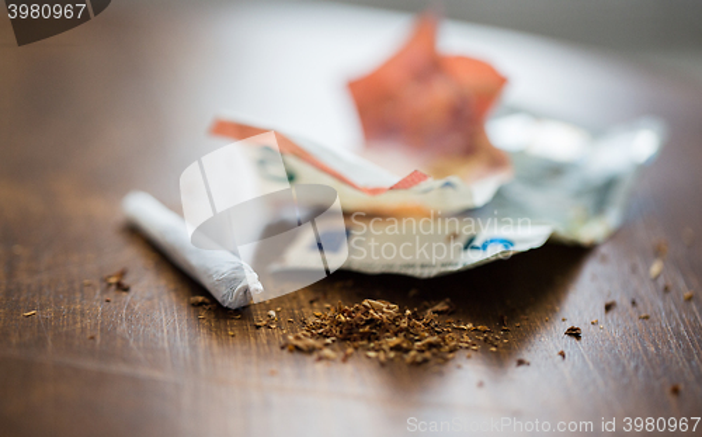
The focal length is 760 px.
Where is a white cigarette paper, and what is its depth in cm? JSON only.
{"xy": [190, 256], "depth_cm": 20.3}
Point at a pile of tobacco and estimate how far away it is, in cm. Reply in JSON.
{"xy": [389, 333], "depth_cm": 18.9}
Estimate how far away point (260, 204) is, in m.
0.23
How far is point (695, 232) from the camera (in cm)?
24.8
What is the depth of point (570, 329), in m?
0.19
